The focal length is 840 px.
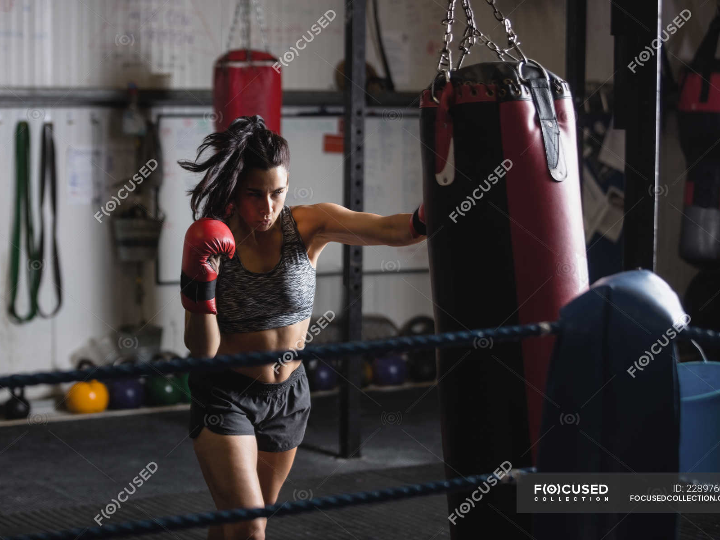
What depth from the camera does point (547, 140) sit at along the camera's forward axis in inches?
87.2

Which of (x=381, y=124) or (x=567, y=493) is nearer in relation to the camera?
(x=567, y=493)

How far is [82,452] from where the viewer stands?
4.81 m

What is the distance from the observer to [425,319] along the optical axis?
268 inches

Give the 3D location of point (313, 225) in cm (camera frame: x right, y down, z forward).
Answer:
(-15, -14, 270)

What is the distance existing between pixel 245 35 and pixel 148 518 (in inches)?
149

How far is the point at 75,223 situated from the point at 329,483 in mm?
2775

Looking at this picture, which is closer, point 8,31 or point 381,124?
point 8,31

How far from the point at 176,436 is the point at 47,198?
1.89 m

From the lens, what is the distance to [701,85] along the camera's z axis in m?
5.81

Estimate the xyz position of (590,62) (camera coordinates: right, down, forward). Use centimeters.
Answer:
(183, -165, 668)

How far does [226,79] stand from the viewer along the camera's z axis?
5.16m

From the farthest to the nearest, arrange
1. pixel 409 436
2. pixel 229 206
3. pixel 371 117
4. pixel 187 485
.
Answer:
pixel 371 117 → pixel 409 436 → pixel 187 485 → pixel 229 206

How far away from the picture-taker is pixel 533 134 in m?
2.20

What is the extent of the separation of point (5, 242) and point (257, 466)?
3.66 meters

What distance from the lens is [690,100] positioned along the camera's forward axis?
19.5 feet

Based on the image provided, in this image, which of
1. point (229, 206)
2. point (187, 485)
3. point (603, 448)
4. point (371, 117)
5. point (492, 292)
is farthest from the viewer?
point (371, 117)

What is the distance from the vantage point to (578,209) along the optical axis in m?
2.30

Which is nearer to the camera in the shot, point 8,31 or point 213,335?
point 213,335

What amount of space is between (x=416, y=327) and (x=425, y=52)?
2.24 metres

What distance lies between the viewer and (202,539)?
3.41m

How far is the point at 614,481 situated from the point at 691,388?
88.1 inches

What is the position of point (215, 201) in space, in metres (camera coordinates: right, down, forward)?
(-0.44, -0.21, 2.56)
